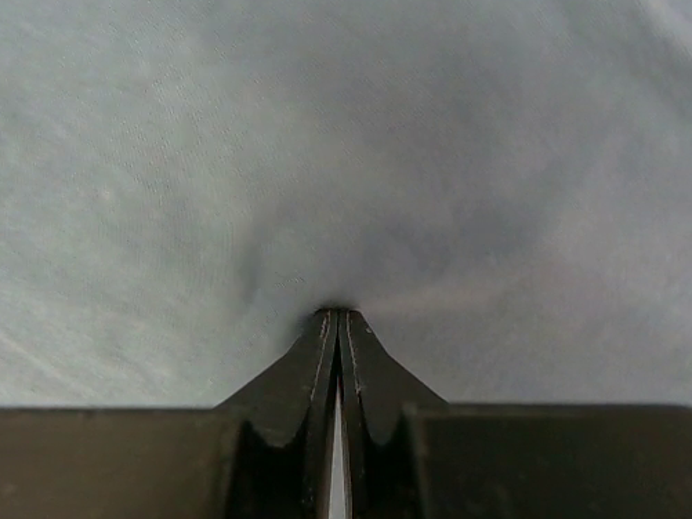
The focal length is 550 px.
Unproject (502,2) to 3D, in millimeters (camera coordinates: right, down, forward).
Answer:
(36, -59, 123)

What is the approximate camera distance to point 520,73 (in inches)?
5.14

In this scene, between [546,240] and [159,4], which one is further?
[546,240]

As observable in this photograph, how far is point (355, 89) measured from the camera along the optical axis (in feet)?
0.414

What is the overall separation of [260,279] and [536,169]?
76mm

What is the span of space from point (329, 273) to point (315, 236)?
11mm

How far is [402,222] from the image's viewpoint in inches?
5.37

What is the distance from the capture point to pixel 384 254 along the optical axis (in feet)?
0.455

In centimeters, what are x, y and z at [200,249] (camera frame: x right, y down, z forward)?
(-3.6, -0.3, 13.4)

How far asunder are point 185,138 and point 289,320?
0.173 feet

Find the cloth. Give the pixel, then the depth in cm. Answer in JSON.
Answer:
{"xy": [314, 93], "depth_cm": 12.5}

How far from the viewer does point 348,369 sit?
0.100m

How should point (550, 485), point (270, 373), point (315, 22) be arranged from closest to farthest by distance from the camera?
point (550, 485) → point (270, 373) → point (315, 22)

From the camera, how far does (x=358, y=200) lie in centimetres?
13.3

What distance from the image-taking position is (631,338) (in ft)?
0.540

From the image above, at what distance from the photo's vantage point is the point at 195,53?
11.8 centimetres

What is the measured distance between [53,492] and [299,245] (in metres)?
0.106

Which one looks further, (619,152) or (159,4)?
(619,152)
